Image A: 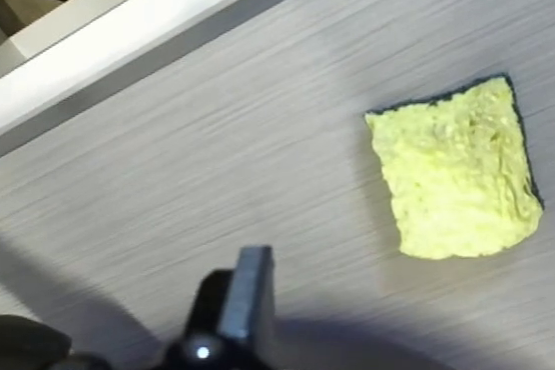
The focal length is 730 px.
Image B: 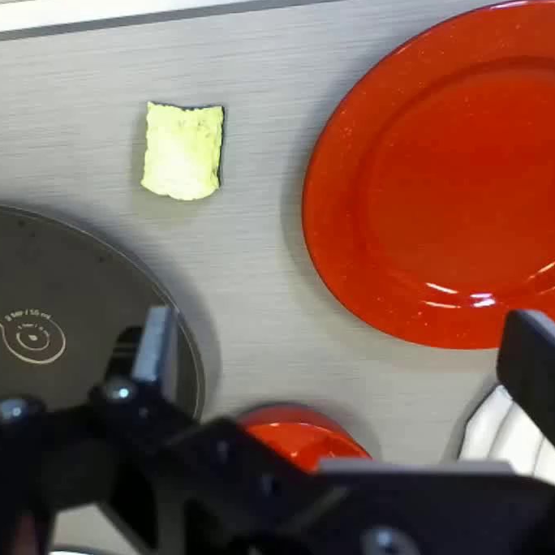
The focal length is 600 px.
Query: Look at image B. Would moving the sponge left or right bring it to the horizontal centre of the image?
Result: right
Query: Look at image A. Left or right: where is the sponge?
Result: right
